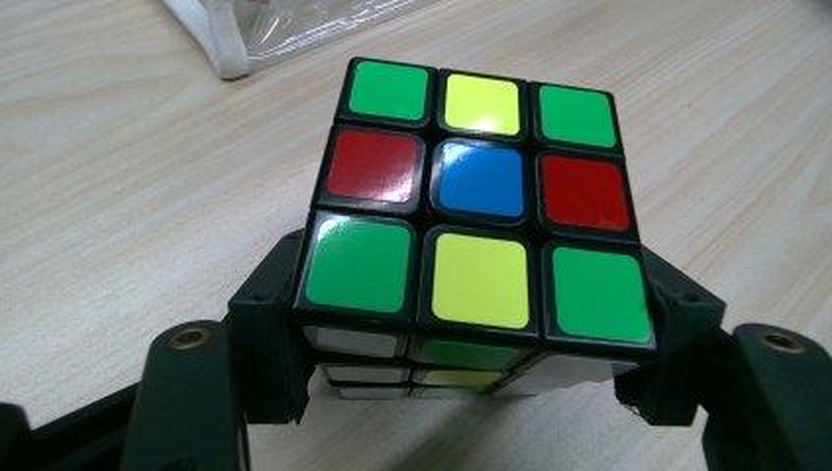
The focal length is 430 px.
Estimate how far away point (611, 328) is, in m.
0.06
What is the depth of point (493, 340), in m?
0.06
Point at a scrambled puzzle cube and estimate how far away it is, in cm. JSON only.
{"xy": [469, 291], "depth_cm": 6.6}
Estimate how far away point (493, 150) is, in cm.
8.0
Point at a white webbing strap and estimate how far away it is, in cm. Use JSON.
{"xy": [208, 20], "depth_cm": 15.0}
